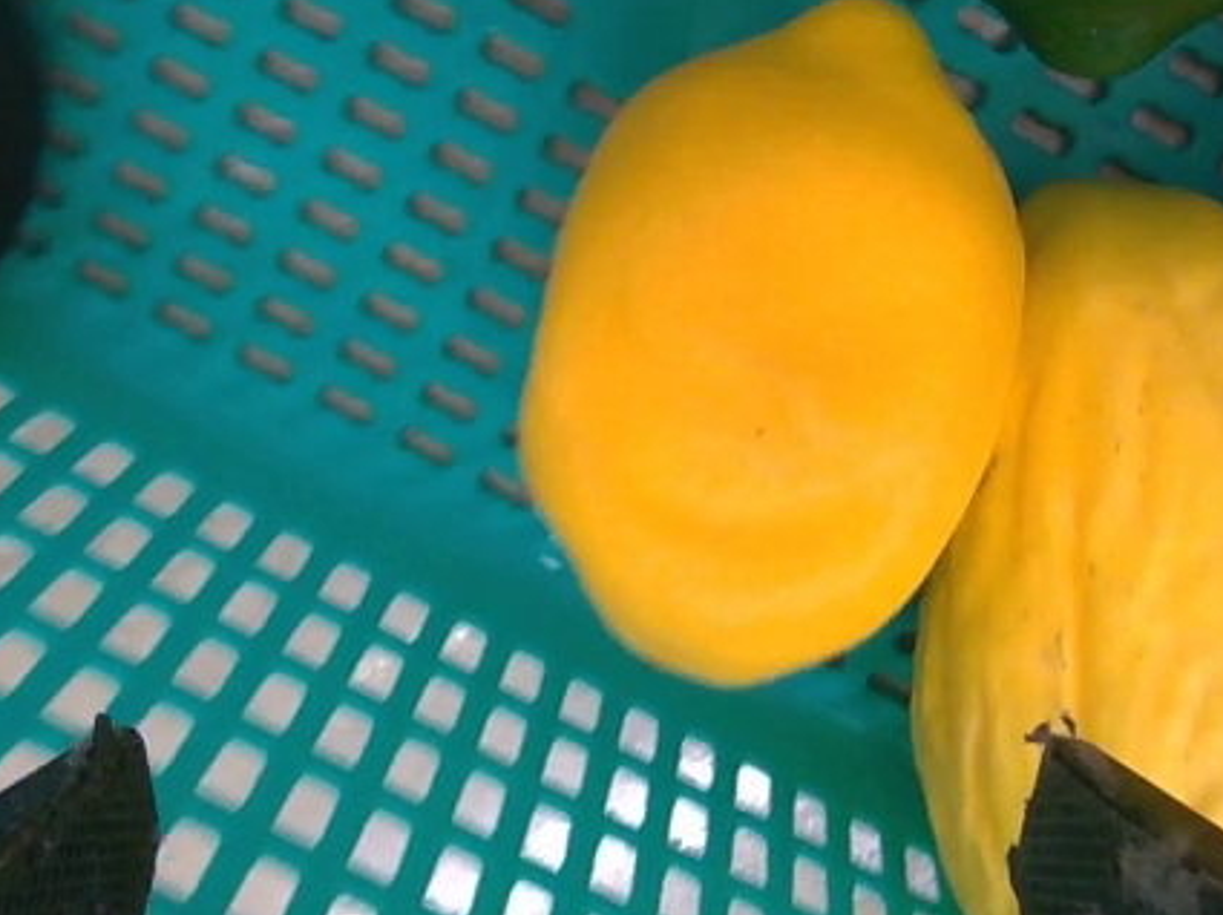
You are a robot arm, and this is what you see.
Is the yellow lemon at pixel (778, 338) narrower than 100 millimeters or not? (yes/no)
Yes

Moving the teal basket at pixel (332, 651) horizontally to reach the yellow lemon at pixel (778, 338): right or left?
Right

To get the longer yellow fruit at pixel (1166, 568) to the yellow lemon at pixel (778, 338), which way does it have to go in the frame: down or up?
Up

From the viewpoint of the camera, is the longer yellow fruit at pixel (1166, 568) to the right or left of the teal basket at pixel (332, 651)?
Right

